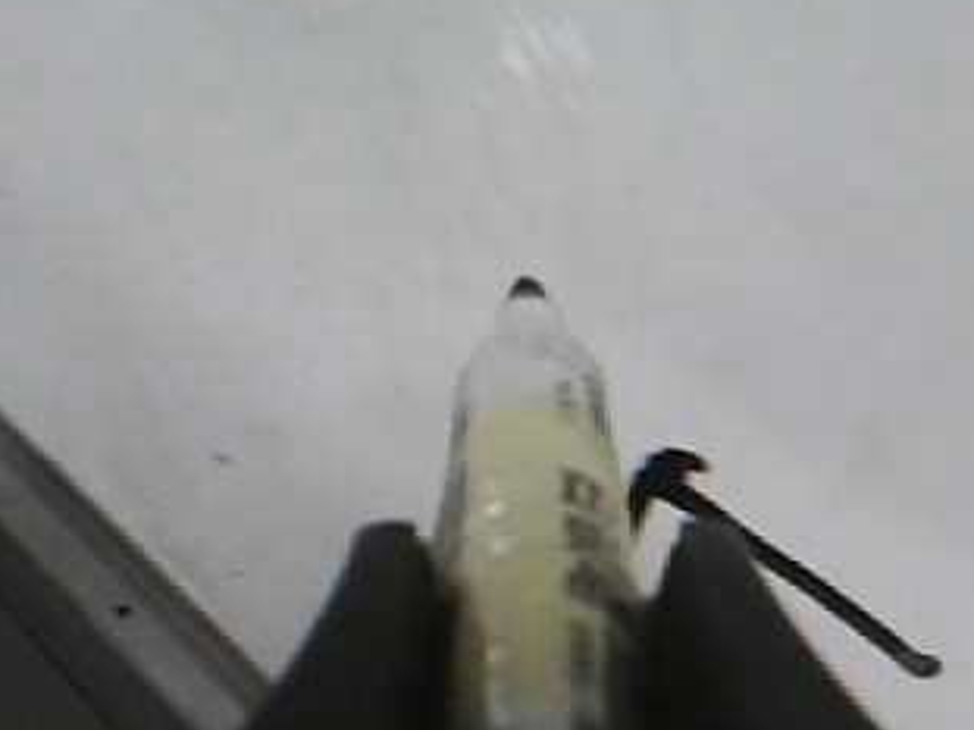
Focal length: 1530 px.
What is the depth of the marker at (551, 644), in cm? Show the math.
Physical span ≈ 1.1 cm
Opposite edges: (456, 649), (625, 641)
Apparent span = √((625 - 456)² + (649 - 641)²) = 169 px
Distance from the camera = focal length × physical span / apparent span = 1530 × 1.1 / 169 = 10.0 cm
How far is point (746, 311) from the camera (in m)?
0.266
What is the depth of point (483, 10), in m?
0.291
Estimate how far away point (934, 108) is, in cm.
25.1
